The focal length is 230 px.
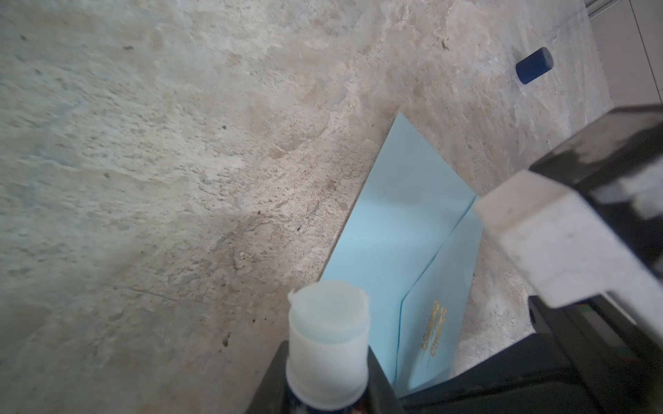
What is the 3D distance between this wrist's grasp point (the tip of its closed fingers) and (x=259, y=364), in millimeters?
28

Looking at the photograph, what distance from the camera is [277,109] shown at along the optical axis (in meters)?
0.127

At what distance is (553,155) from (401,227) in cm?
8.6

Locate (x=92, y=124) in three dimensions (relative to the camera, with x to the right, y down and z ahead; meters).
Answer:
(-0.089, -0.036, 0.090)

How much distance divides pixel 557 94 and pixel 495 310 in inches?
12.96

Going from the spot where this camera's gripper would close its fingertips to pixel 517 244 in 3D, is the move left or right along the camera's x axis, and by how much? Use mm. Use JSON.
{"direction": "right", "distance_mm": 54}

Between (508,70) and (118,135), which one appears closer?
(118,135)

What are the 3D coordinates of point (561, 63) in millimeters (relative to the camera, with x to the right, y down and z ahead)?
(365, -222, 350)

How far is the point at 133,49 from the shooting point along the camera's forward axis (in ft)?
0.331

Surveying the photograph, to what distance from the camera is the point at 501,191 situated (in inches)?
3.06

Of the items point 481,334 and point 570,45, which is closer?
point 481,334

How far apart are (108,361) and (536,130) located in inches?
16.00

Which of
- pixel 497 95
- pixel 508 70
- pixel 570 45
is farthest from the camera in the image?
pixel 570 45

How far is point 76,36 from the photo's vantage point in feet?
0.304

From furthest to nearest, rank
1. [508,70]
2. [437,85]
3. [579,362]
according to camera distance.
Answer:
1. [508,70]
2. [437,85]
3. [579,362]

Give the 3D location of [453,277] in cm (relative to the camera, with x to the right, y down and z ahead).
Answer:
(9.7, 3.9, 16.7)

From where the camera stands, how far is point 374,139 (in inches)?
6.10

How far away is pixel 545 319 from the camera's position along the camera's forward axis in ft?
0.352

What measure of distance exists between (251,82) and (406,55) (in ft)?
0.443

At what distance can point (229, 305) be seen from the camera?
101mm

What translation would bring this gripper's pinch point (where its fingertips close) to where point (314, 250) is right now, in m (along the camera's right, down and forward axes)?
(-0.002, -0.036, 0.029)

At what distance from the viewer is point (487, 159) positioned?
214 mm

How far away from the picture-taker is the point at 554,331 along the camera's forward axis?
4.00 inches

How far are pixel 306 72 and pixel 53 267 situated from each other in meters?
0.142

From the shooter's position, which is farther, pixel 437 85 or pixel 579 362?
pixel 437 85

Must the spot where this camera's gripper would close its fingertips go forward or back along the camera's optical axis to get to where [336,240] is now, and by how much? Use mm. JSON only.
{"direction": "forward", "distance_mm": 36}

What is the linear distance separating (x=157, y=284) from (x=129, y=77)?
0.271 feet
